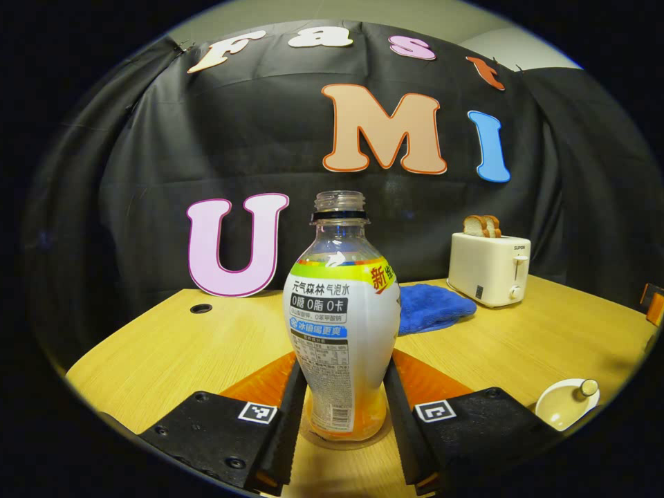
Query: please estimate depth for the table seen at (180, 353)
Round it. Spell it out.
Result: twenty-seven centimetres
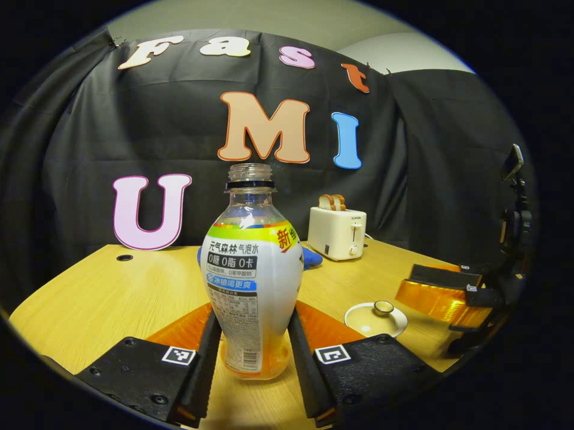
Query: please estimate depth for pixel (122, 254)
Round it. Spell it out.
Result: forty-four centimetres
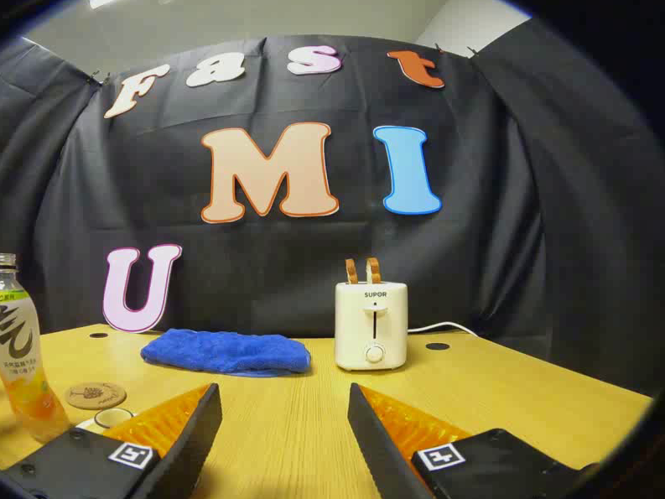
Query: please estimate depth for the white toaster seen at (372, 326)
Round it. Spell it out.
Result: forty-one centimetres
